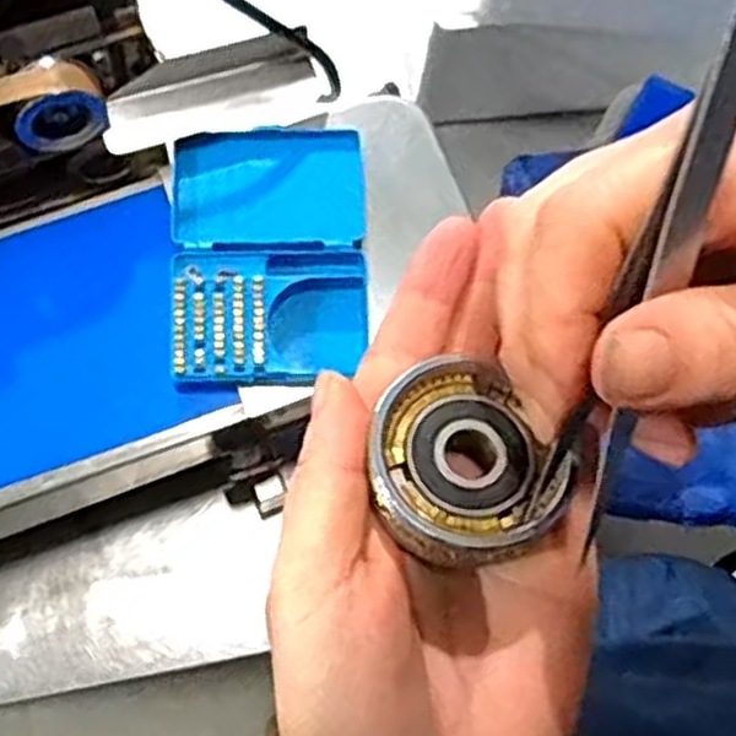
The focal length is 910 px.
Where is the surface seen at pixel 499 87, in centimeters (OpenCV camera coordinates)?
(9.2, -20.1, 69.2)

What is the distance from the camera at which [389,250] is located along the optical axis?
524mm

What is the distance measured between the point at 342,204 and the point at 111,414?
17.1 cm

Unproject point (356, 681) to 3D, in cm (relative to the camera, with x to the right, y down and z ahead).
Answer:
(-0.3, 6.9, 19.2)

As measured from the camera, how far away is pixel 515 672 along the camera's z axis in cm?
20.8

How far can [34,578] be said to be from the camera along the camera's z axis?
1.937ft

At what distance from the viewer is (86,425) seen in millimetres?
483

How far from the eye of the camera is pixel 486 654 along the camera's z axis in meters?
0.212

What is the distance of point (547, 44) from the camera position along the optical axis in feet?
2.148

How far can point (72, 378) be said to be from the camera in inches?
19.10

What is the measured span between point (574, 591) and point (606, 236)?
90 mm

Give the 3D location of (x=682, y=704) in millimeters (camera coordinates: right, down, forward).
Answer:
(78, 85, 230)

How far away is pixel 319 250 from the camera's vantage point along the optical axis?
1.609 ft

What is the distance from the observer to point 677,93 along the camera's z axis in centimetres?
62.6
